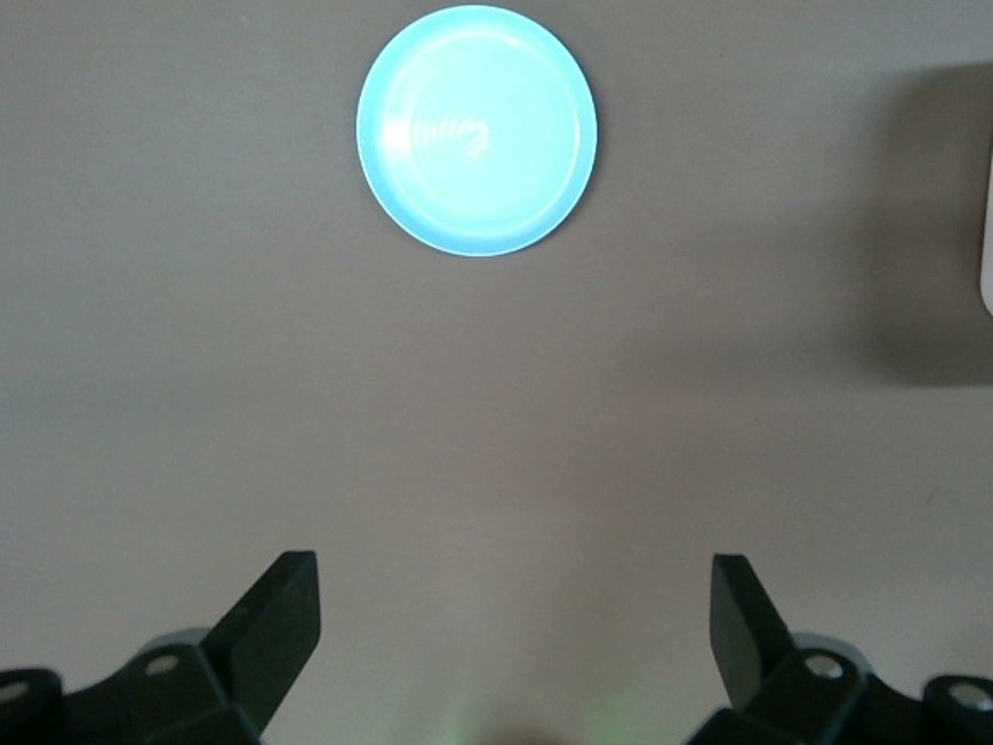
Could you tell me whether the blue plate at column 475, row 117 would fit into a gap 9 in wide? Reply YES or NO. YES
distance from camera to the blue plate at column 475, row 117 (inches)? approx. 20.3 in
